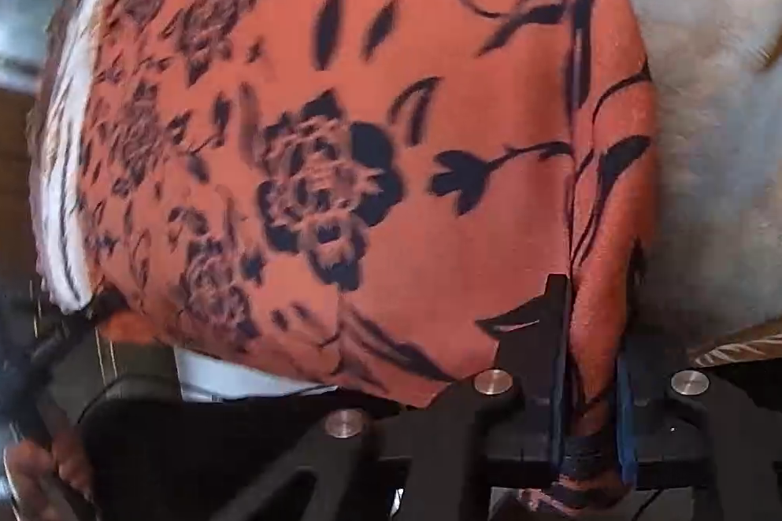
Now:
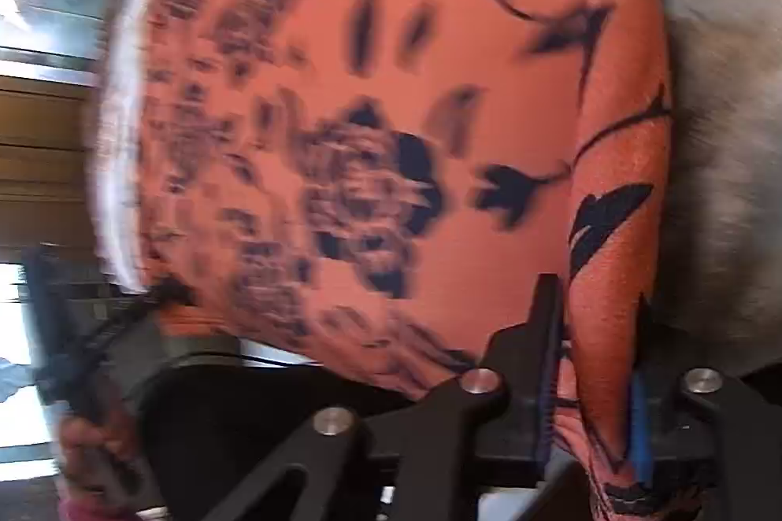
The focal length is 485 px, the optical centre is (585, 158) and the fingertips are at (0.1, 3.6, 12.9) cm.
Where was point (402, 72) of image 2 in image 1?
[364, 65]
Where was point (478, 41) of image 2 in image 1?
[440, 36]
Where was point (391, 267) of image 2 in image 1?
[346, 258]
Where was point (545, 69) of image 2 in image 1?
[501, 60]
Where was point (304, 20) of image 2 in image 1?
[266, 19]
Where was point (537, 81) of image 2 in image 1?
[493, 71]
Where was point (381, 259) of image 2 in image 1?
[336, 250]
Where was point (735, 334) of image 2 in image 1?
[682, 305]
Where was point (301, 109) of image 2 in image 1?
[256, 104]
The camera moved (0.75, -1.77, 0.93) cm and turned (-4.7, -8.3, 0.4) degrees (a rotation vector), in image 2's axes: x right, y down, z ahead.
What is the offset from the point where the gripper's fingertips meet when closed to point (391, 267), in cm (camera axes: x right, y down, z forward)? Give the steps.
In image 1: (346, 258)
Lens distortion: significant, but it mostly cancels in the depth
With the camera's turn undone = (346, 258) rotated by (4.7, 8.3, -0.4) degrees = (431, 214)
Disparity in y = 214 - 267 = -53 px
Pixels from centre = 214 - 158 = 56 px
Depth = (focal length * move down - pixels from centre * move ahead) / disparity = (485 * (-1.77) - 56 * 0.93) / (-53) = (-858.45 - 52.08) / (-53) = -910.53 / (-53) = 17.2 cm
Right of the camera: about -7.4 cm
Down from the camera: about 4.2 cm
Offset = (right, down, depth) - fingertips = (-7.4, 4.2, 17.2) - (0.1, 3.6, 12.9) = (-7.5, 0.6, 4.3) cm
Between the fingers? no
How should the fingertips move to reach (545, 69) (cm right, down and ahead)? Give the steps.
In image 1: (501, 60)
Lens distortion: small
With the camera's turn undone = (501, 60) rotated by (4.7, 8.3, -0.4) degrees = (570, 20)
Disparity in y = 20 - 69 = -49 px
Pixels from centre = 20 - 158 = -138 px
Depth = (focal length * move down - pixels from centre * move ahead) / disparity = (485 * (-1.77) - (-138) * 0.93) / (-49) = (-858.45 - (-128.34)) / (-49) = -730.11 / (-49) = 14.9 cm
Right of the camera = (x - centre x) * depth / focal length = (545 - 585) * 14.9 / 485 = -1.2 cm
Down from the camera = (y - centre y) * depth / focal length = (69 - 158) * 14.9 / 485 = -2.7 cm
Offset = (right, down, depth) - fingertips = (-1.2, -2.7, 14.9) - (0.1, 3.6, 12.9) = (-1.3, -6.3, 2.0) cm
Between the fingers? no
